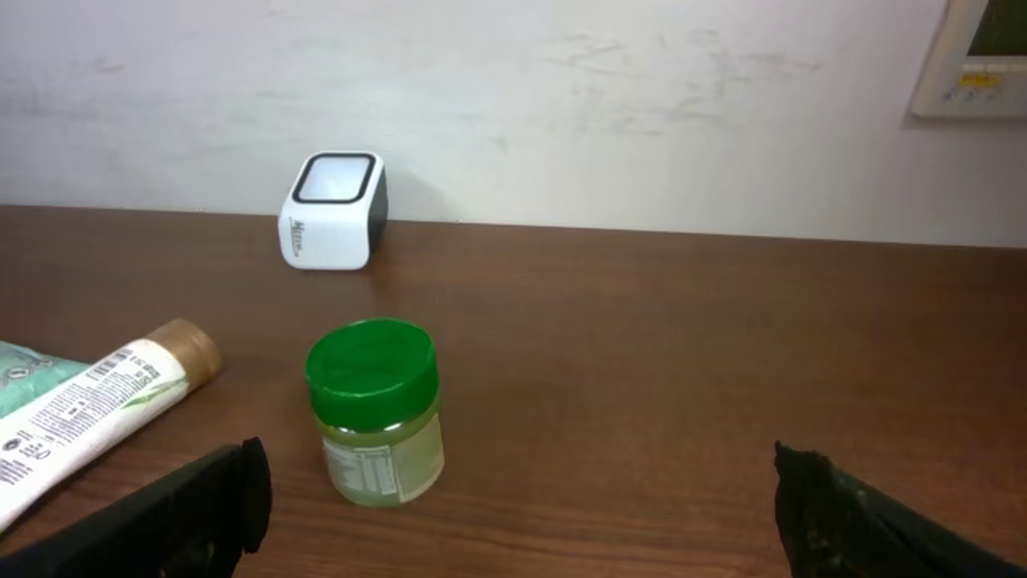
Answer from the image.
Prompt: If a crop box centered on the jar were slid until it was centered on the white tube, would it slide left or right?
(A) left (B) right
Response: (A) left

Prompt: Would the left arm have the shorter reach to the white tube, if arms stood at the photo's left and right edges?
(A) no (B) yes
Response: (B) yes

